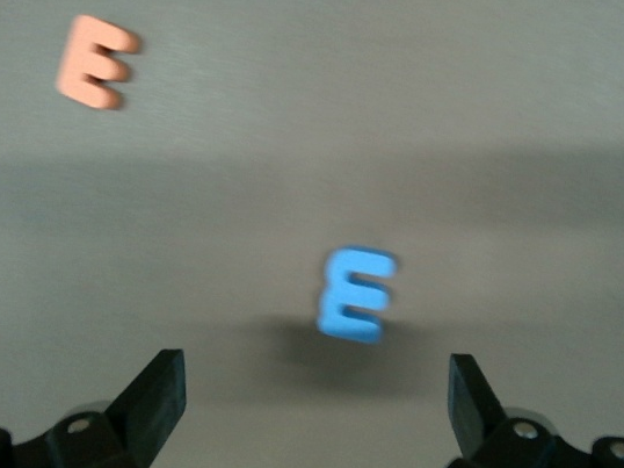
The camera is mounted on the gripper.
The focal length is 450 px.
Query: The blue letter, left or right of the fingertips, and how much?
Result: right: 10mm
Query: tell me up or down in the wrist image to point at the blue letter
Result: up
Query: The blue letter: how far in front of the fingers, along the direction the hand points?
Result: 12mm
